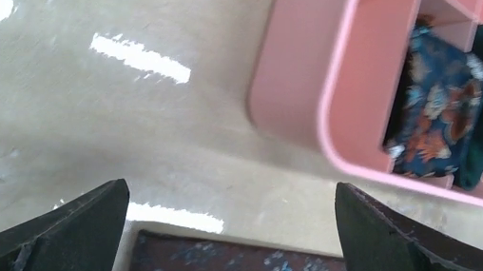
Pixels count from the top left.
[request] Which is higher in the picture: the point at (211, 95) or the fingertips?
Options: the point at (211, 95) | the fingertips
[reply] the point at (211, 95)
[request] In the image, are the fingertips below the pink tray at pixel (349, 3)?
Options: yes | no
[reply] yes
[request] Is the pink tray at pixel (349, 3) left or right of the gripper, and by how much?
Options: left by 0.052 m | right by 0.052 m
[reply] right by 0.052 m
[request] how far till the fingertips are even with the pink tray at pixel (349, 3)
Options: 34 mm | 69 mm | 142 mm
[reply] 69 mm
